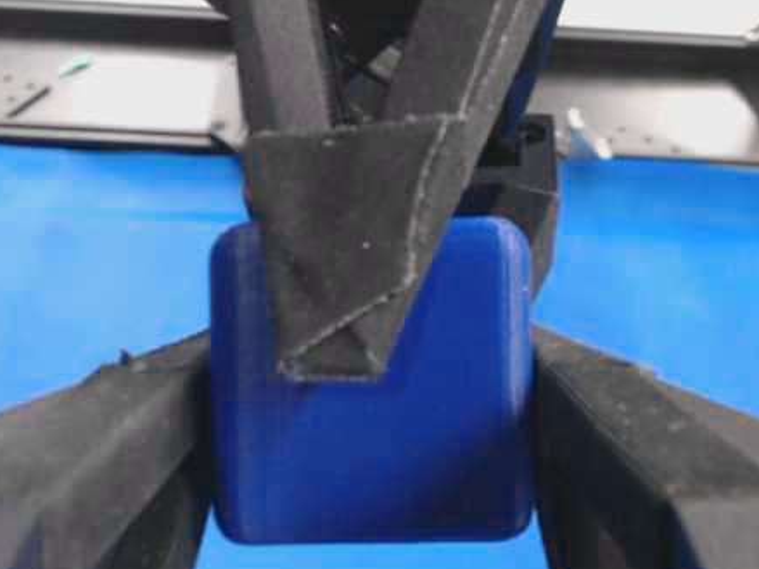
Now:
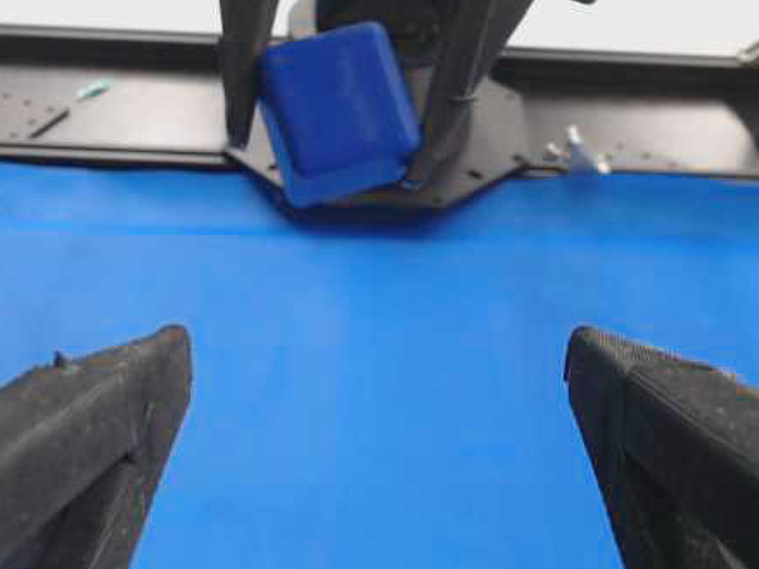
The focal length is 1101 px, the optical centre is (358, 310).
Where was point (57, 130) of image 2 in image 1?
[38, 108]
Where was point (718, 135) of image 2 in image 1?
[723, 118]
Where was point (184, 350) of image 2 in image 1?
moved
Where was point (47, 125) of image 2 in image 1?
[27, 103]
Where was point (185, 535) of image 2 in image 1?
hidden
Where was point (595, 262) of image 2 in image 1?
[595, 251]
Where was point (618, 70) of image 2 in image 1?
[620, 48]
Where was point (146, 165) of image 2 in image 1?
[129, 146]
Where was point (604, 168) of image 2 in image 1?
[605, 153]
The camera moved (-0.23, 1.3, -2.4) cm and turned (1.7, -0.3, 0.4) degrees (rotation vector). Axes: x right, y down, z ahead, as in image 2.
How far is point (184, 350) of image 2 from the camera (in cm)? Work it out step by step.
Match in image 1: it moved, so can't triangulate
Estimated depth ≈ 16.3 cm
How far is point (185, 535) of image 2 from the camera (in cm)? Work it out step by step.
Match in image 1: hidden, so can't triangulate
Estimated depth ≈ 52.2 cm
